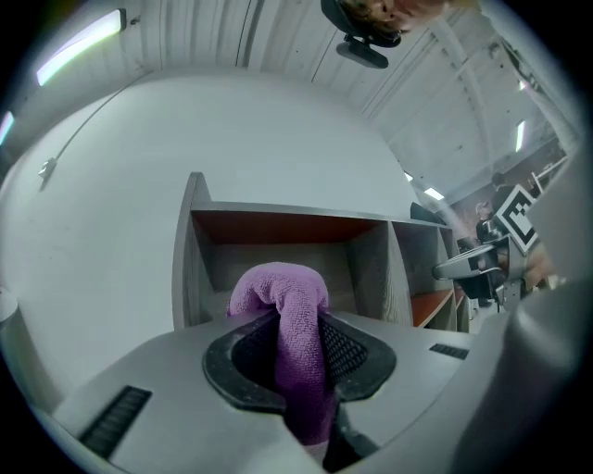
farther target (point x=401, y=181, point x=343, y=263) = Point x=401, y=181.
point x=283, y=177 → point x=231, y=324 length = 35.8 cm.
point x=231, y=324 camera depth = 7.0 cm.
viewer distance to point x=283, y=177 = 35.8 cm.
